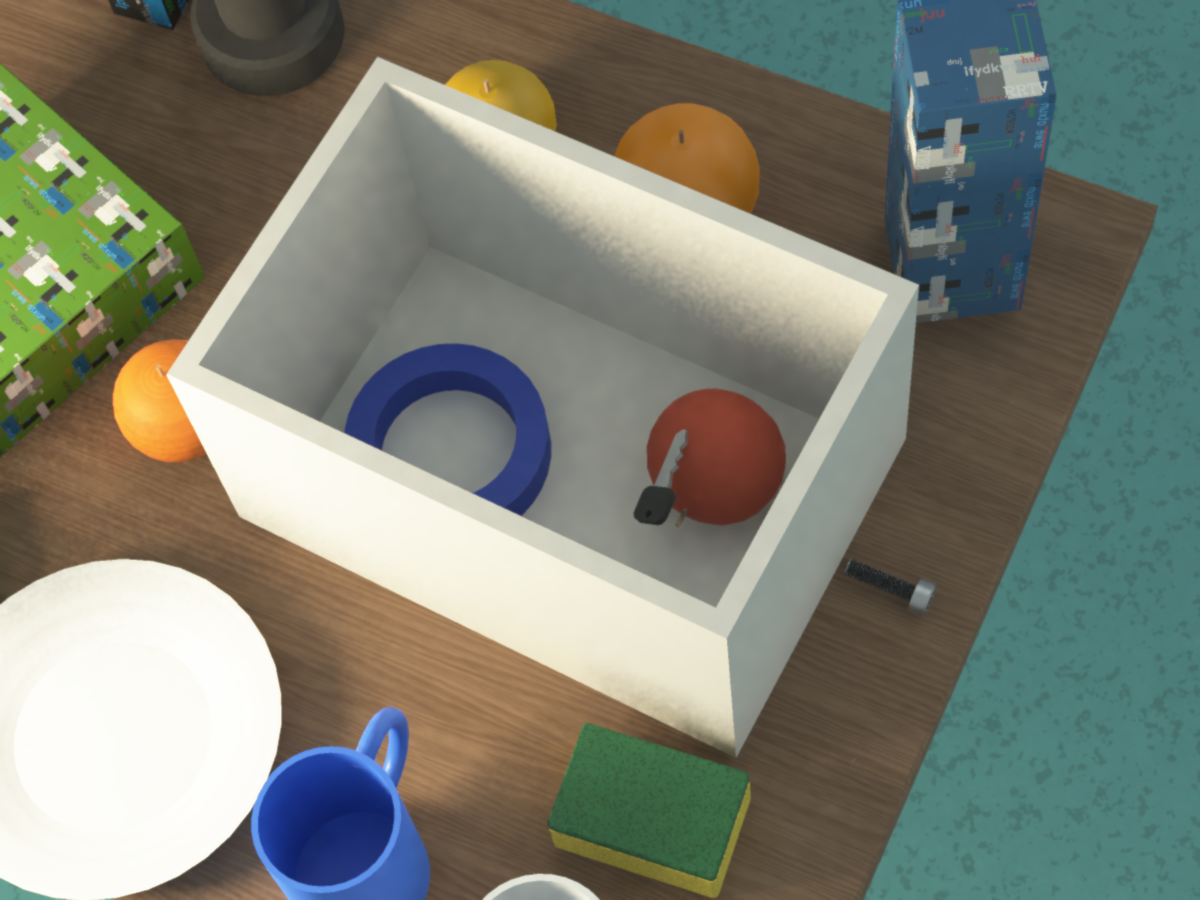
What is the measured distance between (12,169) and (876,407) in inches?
19.88

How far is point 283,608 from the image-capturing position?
1.32 meters

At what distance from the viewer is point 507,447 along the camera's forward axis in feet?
4.41

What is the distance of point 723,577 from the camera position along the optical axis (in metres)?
1.30

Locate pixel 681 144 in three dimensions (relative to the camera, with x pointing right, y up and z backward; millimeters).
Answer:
(44, 164, -1332)

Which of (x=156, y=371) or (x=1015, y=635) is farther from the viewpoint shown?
(x=1015, y=635)

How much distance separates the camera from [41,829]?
126.6 centimetres

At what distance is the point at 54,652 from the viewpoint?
1309 millimetres

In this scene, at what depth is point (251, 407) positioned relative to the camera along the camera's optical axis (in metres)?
1.18

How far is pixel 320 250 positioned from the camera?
4.147ft

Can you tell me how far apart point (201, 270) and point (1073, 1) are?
137.6 centimetres

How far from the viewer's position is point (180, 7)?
4.855ft

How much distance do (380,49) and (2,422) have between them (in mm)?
317

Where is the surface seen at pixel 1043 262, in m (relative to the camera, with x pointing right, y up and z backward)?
(0.244, 0.103, -1.371)

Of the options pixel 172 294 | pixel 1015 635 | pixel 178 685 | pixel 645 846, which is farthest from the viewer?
pixel 1015 635

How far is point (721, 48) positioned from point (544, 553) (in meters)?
1.48

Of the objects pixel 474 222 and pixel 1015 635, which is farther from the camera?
pixel 1015 635
